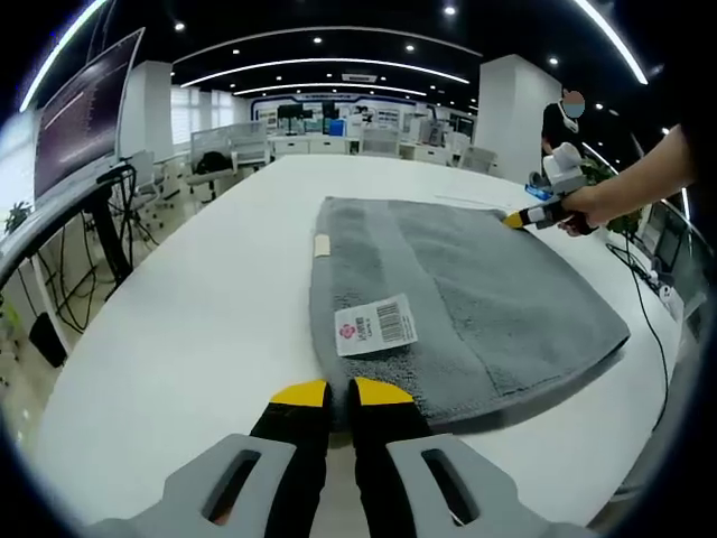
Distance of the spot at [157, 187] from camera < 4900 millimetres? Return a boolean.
True
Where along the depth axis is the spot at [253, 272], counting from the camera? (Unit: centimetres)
20.8 centimetres
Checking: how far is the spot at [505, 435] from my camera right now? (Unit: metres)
0.090 metres
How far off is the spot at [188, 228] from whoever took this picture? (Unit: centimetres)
29.0 centimetres
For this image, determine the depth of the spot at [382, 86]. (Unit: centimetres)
472.9 centimetres
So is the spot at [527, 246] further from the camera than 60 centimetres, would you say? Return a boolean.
False
